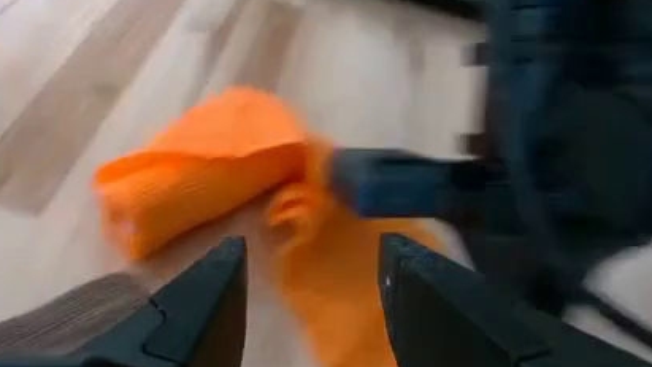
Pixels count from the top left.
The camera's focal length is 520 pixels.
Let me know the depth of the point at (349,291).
~10 inches.

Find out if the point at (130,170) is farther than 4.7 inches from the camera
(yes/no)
Yes.

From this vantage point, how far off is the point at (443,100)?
~15 inches.

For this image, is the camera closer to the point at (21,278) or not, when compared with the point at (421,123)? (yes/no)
Yes.

